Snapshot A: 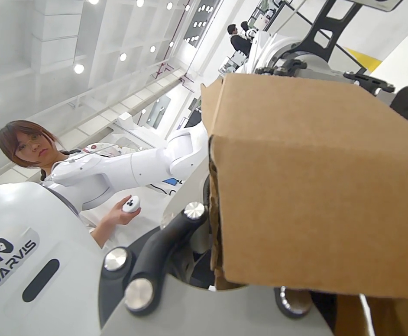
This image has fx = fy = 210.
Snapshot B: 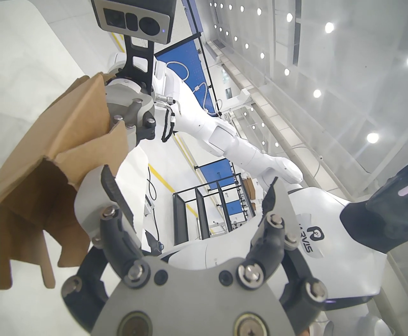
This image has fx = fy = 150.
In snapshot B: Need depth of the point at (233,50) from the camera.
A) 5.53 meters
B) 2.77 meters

A

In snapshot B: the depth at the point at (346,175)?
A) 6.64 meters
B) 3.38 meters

B

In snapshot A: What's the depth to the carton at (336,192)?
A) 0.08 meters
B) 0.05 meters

B

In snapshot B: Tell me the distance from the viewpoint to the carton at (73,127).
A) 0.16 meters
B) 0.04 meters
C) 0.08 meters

C

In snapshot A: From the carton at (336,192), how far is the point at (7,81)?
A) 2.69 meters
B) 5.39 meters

B

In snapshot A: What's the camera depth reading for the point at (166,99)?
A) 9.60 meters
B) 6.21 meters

B

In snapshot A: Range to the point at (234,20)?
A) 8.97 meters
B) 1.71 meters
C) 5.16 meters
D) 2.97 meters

C

